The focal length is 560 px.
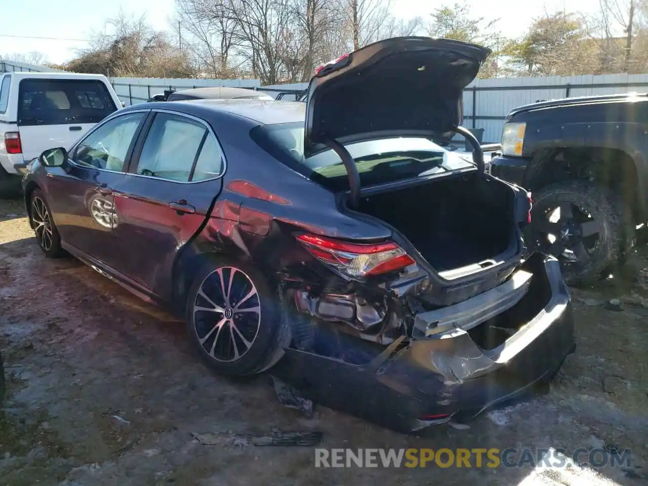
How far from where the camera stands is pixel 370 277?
248cm

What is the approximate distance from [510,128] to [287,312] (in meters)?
3.20

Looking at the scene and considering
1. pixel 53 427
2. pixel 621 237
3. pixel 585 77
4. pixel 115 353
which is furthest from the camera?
pixel 585 77

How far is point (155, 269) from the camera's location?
3.67 m

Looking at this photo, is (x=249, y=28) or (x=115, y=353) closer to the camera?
(x=115, y=353)

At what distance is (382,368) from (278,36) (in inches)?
1121

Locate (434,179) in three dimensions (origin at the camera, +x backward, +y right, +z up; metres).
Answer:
(-3.21, 0.64, 0.36)

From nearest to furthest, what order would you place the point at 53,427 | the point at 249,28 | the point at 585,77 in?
1. the point at 53,427
2. the point at 585,77
3. the point at 249,28

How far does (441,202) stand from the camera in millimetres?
3381

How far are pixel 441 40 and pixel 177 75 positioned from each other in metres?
31.0

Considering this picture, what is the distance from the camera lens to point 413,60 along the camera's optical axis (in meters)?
2.87

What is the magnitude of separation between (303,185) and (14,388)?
7.00ft

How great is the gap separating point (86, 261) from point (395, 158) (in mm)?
2841

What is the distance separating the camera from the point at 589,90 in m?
13.9

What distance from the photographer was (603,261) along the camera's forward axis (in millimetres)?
4516

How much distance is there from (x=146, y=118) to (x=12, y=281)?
7.54ft

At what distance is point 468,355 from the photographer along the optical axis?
245 cm

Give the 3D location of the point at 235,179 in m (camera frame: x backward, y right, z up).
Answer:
(-3.08, -0.49, 0.35)

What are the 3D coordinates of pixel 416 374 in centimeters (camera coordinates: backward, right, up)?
(-238, 40, -56)

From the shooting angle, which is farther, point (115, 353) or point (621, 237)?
point (621, 237)

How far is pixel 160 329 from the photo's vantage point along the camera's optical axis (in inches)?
161

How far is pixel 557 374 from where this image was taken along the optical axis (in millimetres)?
3338

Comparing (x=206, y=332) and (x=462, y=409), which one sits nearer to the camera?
(x=462, y=409)
